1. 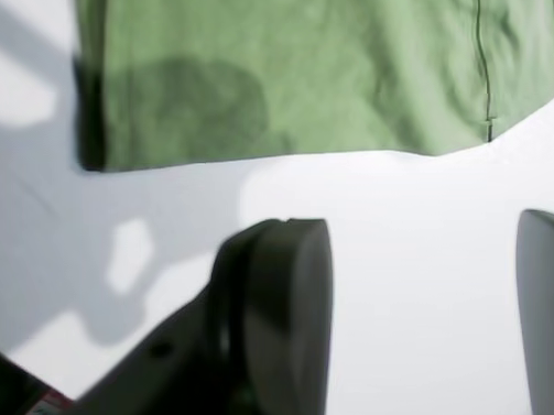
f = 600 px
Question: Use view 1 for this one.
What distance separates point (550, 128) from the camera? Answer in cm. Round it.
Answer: 35 centimeters

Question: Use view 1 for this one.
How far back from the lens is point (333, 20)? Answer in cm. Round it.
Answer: 24 centimeters

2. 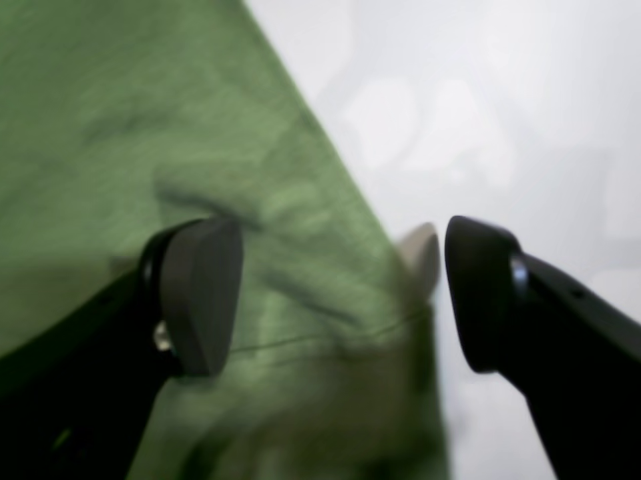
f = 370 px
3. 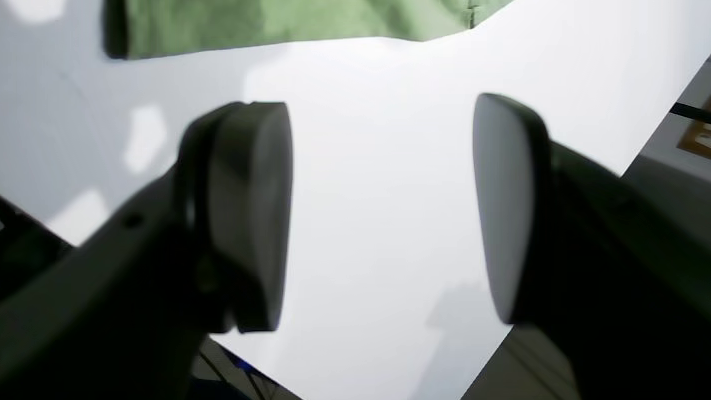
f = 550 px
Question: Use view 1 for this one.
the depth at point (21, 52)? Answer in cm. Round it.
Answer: 19 centimeters

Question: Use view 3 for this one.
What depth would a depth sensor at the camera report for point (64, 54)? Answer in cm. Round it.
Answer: 18 centimeters

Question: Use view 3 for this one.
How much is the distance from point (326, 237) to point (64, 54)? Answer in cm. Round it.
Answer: 17 centimeters

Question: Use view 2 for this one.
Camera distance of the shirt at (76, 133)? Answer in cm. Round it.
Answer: 12 centimeters

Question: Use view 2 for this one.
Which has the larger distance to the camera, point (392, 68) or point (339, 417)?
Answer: point (339, 417)

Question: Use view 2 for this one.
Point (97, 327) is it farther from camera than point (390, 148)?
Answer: no

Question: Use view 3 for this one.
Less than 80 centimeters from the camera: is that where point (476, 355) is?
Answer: yes

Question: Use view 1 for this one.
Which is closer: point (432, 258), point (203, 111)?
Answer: point (203, 111)

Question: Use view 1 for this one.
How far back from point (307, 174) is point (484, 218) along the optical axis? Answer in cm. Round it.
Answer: 9 centimeters

